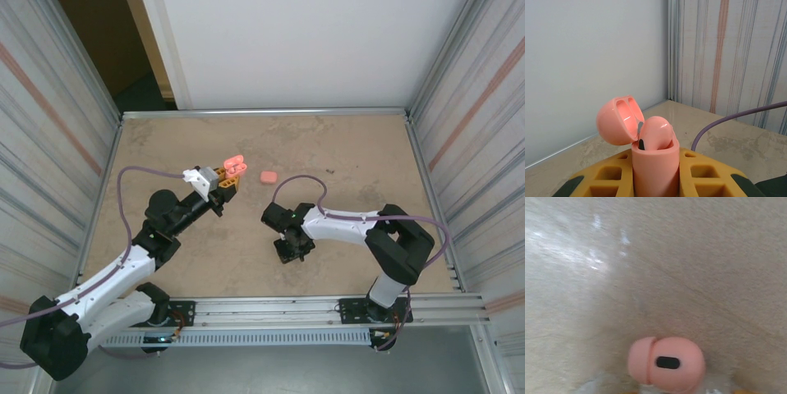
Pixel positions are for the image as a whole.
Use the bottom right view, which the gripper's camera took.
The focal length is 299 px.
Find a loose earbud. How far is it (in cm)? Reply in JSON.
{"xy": [666, 365], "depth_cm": 8.2}
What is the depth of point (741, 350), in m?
0.089
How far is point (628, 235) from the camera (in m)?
0.077
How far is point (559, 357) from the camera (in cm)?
9.4
